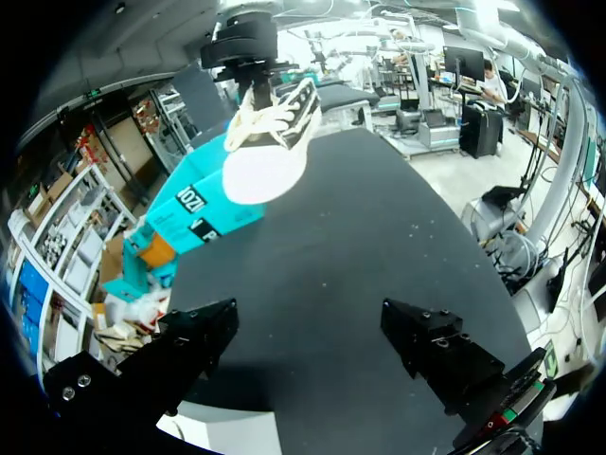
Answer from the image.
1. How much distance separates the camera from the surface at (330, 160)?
58.0 centimetres
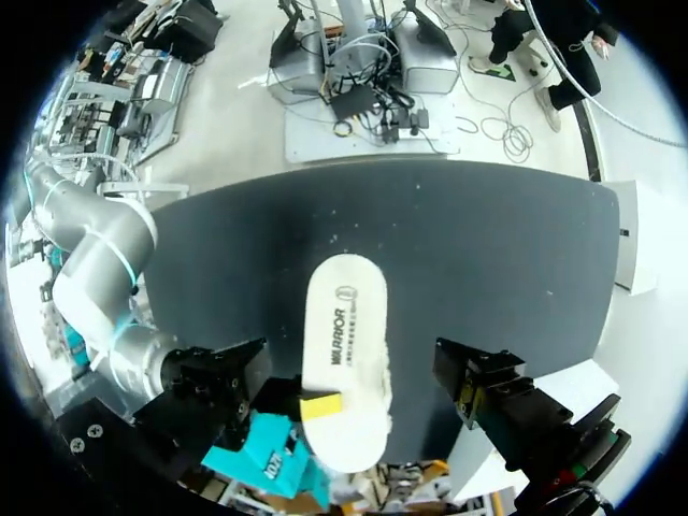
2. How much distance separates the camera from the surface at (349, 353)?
18.3 centimetres
